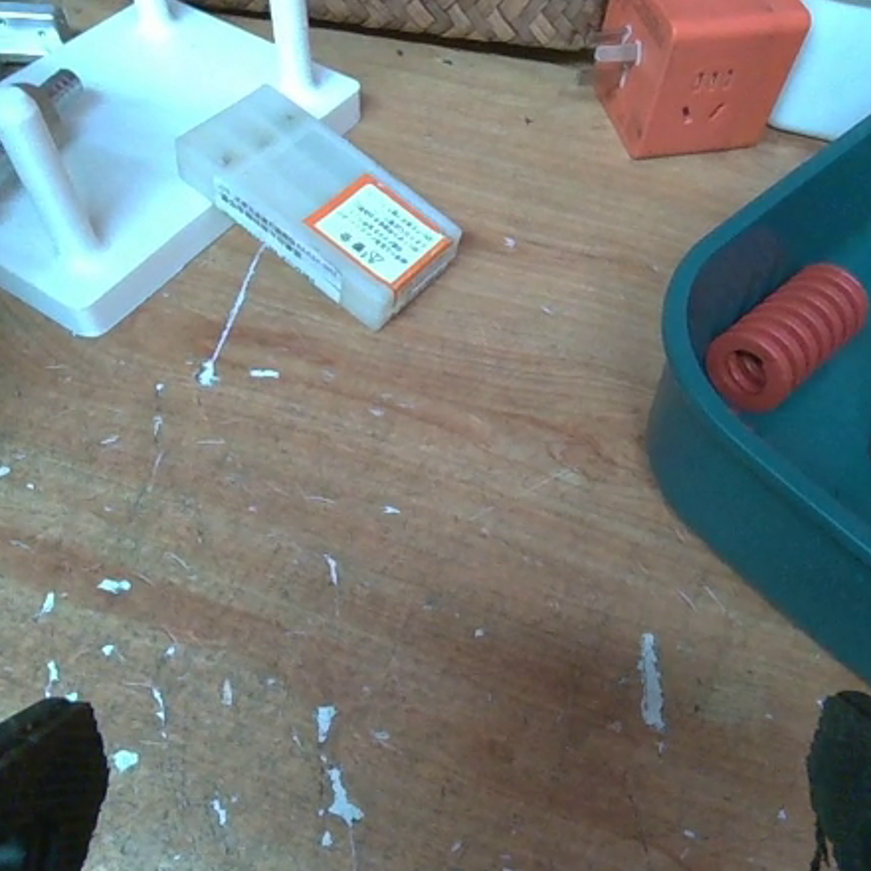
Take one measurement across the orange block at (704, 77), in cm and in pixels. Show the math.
Physical size ≈ 8.0 cm
Edge pixels: (596, 77), (786, 77)
Apparent size = 786 - 596 = 190 px
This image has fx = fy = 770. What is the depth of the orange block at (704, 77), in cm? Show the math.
Depth = focal length * physical size / apparent size = 770 * 8.0 / 190 = 32.4 cm
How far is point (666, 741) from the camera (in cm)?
20.6
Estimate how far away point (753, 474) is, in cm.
18.6
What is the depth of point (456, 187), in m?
0.317
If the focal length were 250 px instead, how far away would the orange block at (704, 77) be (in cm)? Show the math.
Depth = focal length * physical size / apparent size = 250 * 8.0 / 190 = 10.5 cm
